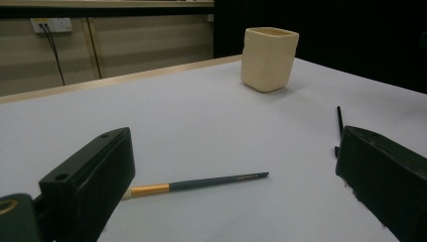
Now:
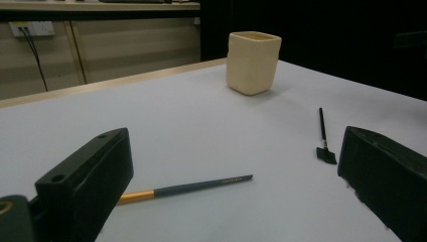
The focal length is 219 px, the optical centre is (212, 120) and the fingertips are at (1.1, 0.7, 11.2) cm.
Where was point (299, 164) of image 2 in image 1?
[316, 163]
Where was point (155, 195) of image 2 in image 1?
[170, 189]
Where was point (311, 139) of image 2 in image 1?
[329, 138]
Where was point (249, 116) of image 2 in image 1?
[264, 113]
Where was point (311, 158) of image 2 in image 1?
[329, 157]
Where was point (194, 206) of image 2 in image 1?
[209, 201]
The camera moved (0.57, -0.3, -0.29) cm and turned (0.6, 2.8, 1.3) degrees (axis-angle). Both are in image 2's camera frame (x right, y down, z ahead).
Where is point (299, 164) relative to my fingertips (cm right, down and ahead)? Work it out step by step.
Same point in image 1: (316, 163)
Lens distortion: small
Without the rotation = (316, 163) rotated by (-0.6, -2.8, -1.3) degrees = (304, 162)
Parallax in x = 304 − 299 = 5 px, too small to triangulate
Depth by eye ≈ 27.5 cm
Right of the camera = (x − centre x) × depth / focal length = (299 − 212) × 27.5 / 219 = 10.9 cm
Down from the camera = (y − centre y) × depth / focal length = (164 − 120) × 27.5 / 219 = 5.5 cm
From the fingertips = (right, down, depth) − fingertips = (10.9, 5.5, 27.5) − (1.1, 0.7, 11.2) = (9.8, 4.8, 16.3) cm
Between the fingers? no
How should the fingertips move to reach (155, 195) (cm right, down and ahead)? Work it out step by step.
Same point in image 1: (170, 189)
Lens distortion: small
Without the rotation = (170, 189) rotated by (-0.6, -2.8, -1.3) degrees = (160, 193)
Parallax in x = 160 − 155 = 5 px, too small to triangulate
Depth by eye ≈ 21.6 cm
Right of the camera = (x − centre x) × depth / focal length = (155 − 212) × 21.6 / 219 = -5.6 cm
Down from the camera = (y − centre y) × depth / focal length = (195 − 120) × 21.6 / 219 = 7.4 cm
From the fingertips = (right, down, depth) − fingertips = (-5.6, 7.4, 21.6) − (1.1, 0.7, 11.2) = (-6.7, 6.7, 10.4) cm
Between the fingers? no
